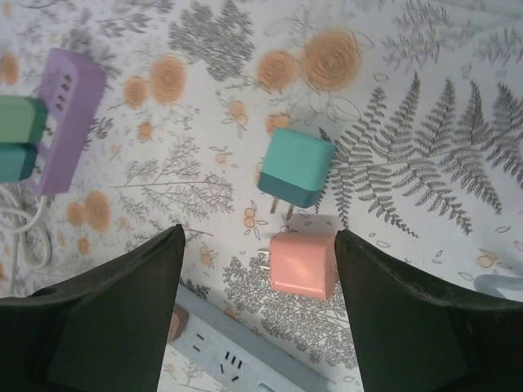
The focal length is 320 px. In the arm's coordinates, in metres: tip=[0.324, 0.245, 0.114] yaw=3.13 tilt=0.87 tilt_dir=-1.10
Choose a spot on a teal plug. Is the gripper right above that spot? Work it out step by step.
Teal plug: pixel (22, 113)
Where the gripper would land: (326, 206)
Error right in the picture ≈ -0.279 m
Error up in the picture ≈ 0.076 m
Picture right, in the arm's axes = (cos(yaw), sin(yaw)) = (cos(3.13), sin(3.13)) = (-1.000, 0.012)
Picture up, in the arm's axes = (-sin(yaw), cos(yaw)) = (-0.012, -1.000)
Move = error right * picture right + error up * picture up = -0.279 * (-1.000, 0.012) + 0.076 * (-0.012, -1.000) = (0.278, -0.079) m
Goal = tip + move = (0.324, 0.245) + (0.278, -0.079) = (0.602, 0.166) m
Distance to move = sqrt(0.278^2 + (-0.079)^2) = 0.289 m
Lined up (within 0.02 m)? 0.289 >= 0.02, so no
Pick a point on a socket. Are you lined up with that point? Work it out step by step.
Socket: pixel (73, 81)
Where the gripper would land: (326, 206)
Error right in the picture ≈ -0.233 m
Error up in the picture ≈ 0.105 m
Picture right, in the arm's axes = (cos(yaw), sin(yaw)) = (cos(3.13), sin(3.13)) = (-1.000, 0.012)
Picture up, in the arm's axes = (-sin(yaw), cos(yaw)) = (-0.012, -1.000)
Move = error right * picture right + error up * picture up = -0.233 * (-1.000, 0.012) + 0.105 * (-0.012, -1.000) = (0.232, -0.108) m
Goal = tip + move = (0.324, 0.245) + (0.232, -0.108) = (0.556, 0.137) m
Distance to move = sqrt(0.232^2 + (-0.108)^2) = 0.256 m
Lined up (within 0.02 m)? 0.256 >= 0.02, so no
